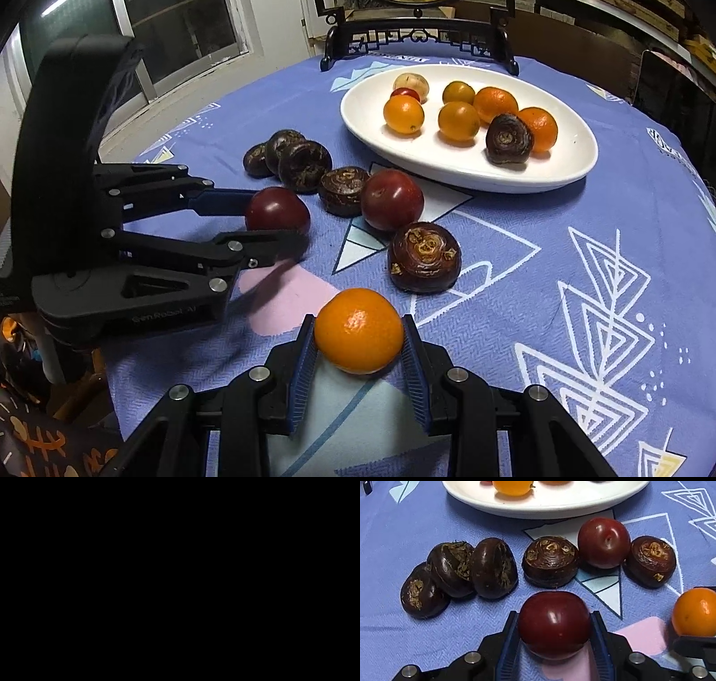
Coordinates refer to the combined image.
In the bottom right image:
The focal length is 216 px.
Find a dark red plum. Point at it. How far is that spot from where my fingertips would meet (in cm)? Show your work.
Where the fingertips would meet: at (553, 620), depth ≈ 13.1 cm
Dark red plum: at (555, 623), depth ≈ 9.8 cm
Forward = object depth − fingertip depth = 9.8 − 13.1 = -3.3 cm
Right of the fingertips ≈ 0.1 cm
Down from the fingertips ≈ -0.7 cm
Distance = √(forward² + right² + down²) = √((-3.3)² + 0.1² + (-0.7)²) = 3.4 cm
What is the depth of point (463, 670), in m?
0.07
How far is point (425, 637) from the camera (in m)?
0.13
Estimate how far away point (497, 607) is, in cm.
14.5
